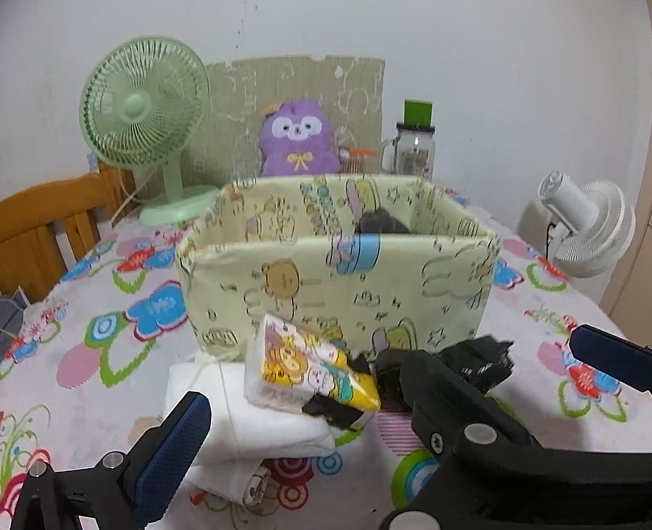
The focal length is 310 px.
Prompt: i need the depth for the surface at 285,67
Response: I'd say 54.4 centimetres.

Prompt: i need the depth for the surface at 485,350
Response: I'd say 18.2 centimetres.

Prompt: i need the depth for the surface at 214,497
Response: I'd say 12.6 centimetres.

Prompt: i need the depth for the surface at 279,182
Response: I'd say 28.7 centimetres.

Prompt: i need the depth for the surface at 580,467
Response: I'd say 3.4 centimetres.

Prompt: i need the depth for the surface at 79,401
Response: I'd say 17.1 centimetres.

